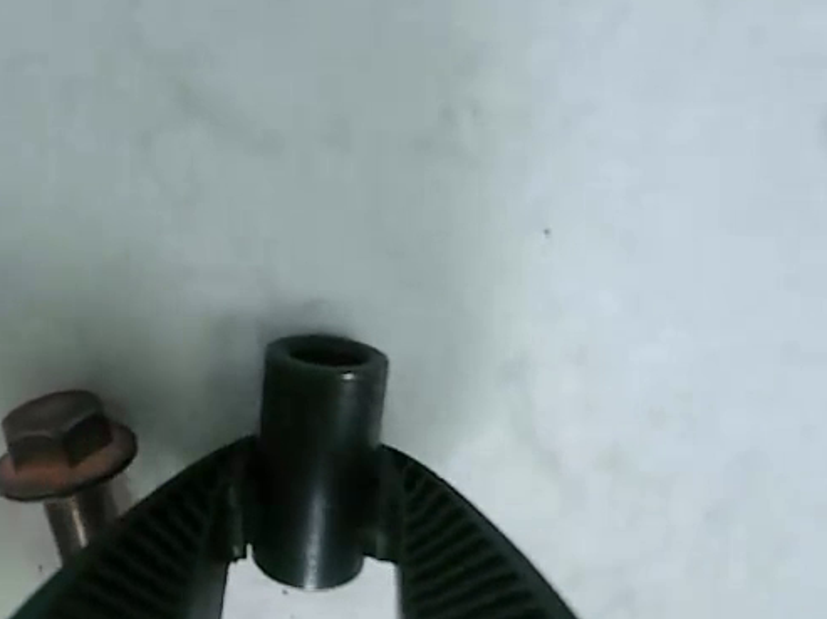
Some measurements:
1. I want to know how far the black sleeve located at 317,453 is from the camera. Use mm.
The depth of the black sleeve located at 317,453 is 113 millimetres.
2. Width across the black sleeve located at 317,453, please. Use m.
The black sleeve located at 317,453 is roughly 0.017 metres across.
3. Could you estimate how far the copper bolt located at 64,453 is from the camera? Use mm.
In this image, the depth of the copper bolt located at 64,453 is roughly 116 millimetres.
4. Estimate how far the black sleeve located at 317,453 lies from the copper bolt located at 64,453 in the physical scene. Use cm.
The estimated distance from the black sleeve located at 317,453 to the copper bolt located at 64,453 is 3.9 centimetres.
